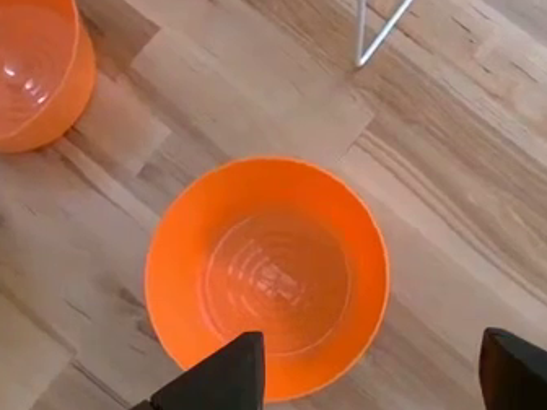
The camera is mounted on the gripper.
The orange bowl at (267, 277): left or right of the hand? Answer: left
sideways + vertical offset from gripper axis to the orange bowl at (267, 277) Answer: left 1.8 inches, then down 2.3 inches
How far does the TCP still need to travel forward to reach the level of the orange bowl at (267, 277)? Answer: approximately 7.2 inches
